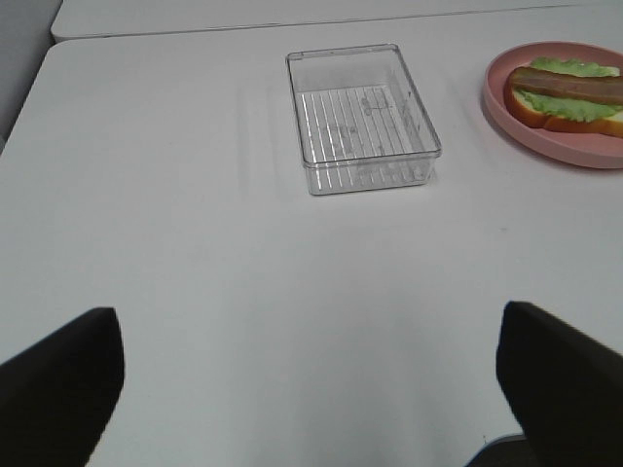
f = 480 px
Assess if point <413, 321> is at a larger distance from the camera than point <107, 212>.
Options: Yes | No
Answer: No
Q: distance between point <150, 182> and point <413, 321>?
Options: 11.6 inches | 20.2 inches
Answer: 11.6 inches
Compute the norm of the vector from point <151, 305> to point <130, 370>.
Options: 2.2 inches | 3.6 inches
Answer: 2.2 inches
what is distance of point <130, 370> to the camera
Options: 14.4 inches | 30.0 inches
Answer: 14.4 inches
